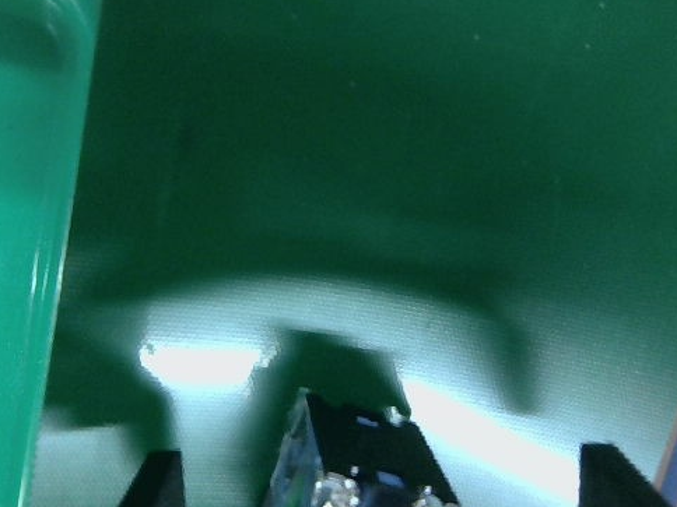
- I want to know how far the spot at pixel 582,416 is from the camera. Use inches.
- 6.3 in.
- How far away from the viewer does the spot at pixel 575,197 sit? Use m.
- 0.146 m.
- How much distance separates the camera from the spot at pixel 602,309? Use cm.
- 15.4 cm.
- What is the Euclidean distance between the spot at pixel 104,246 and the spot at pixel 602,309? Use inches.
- 4.5 in.
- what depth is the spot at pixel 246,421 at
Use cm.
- 14.9 cm.
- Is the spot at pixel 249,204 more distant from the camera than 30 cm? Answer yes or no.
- No.
